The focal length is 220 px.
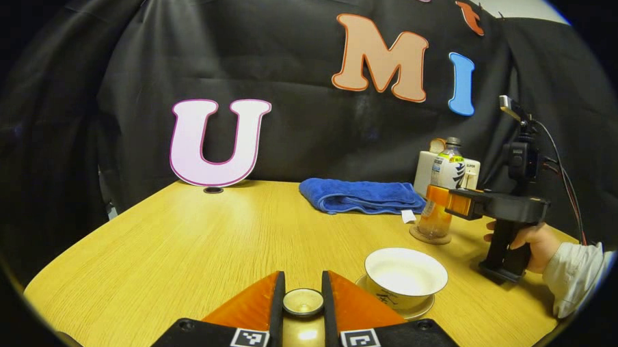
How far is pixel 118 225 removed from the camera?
0.859 feet

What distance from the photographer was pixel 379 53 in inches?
22.52

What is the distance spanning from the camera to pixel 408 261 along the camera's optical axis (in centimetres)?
18.8

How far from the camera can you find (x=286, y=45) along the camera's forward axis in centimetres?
54.3

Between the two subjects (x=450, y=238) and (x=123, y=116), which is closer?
(x=450, y=238)

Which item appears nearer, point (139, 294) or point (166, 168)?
point (139, 294)

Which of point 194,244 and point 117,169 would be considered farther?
point 117,169

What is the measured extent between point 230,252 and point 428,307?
258 mm

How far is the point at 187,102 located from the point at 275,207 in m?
0.450

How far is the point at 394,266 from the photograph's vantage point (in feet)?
0.610

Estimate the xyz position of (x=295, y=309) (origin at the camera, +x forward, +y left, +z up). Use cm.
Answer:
(10.2, 0.7, -8.7)

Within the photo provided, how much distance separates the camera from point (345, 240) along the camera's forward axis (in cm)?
34.8

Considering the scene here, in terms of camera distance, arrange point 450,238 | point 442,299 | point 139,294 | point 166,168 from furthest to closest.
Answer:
point 166,168 → point 450,238 → point 442,299 → point 139,294

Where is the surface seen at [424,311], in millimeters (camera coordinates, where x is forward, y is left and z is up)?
(150, -114, -150)

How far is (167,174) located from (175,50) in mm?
452

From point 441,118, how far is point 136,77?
1023 millimetres

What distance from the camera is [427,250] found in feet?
1.014

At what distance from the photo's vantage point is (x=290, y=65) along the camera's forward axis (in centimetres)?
57.0

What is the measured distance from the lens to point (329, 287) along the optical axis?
12.1 centimetres

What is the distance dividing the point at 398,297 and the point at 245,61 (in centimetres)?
69.2

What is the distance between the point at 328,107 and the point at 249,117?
23.9 cm

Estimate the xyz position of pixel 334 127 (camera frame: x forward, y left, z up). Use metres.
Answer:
(0.657, -0.079, 0.161)

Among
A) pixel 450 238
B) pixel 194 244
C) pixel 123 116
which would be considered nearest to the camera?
pixel 194 244
